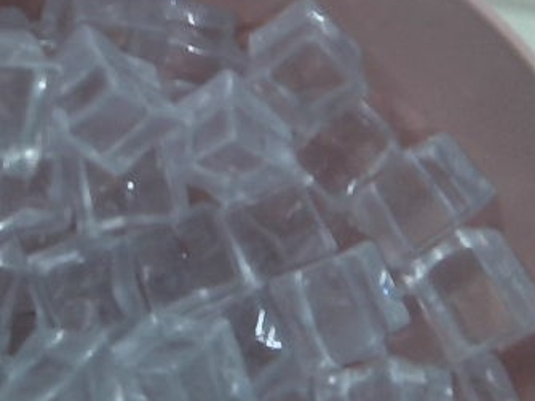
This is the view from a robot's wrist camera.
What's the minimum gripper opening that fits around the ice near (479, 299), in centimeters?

3 centimeters

